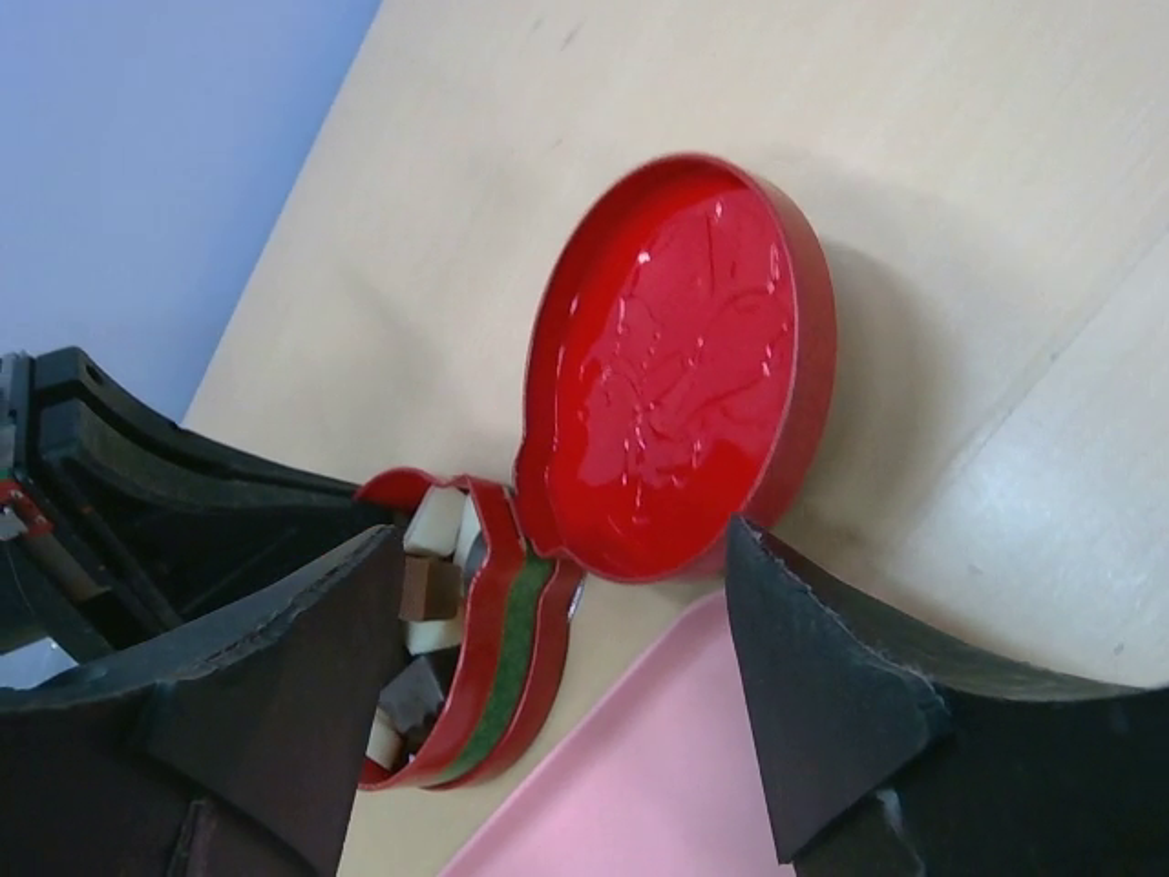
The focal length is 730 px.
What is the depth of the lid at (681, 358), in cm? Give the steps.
True size ≈ 10.7 cm
Opposite edges: (645, 579), (715, 159)
Apparent size = √((715 − 645)² + (579 − 159)²) = 426 px
Depth = focal length × true size / apparent size = 730 × 10.7 / 426 = 18.3 cm
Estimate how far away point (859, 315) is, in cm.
19.3
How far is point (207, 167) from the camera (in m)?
0.55
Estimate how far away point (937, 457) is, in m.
0.17
